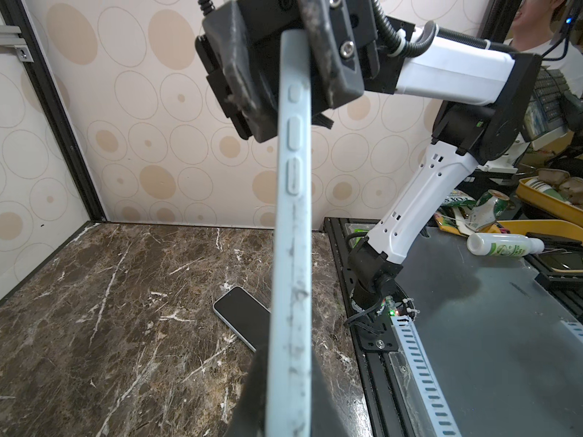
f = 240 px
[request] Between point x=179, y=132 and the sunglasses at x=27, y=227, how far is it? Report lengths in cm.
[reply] Not visible.
[request] Distance of point x=394, y=267 from the lens? Report lengths in cm.
[reply] 43.5 cm.
[request] Point to a phone case, then give the depth in cm.
[reply] x=292, y=227, 6.9 cm
[request] Say the depth of point x=93, y=309. Report lengths in cm.
[reply] 48.2 cm.
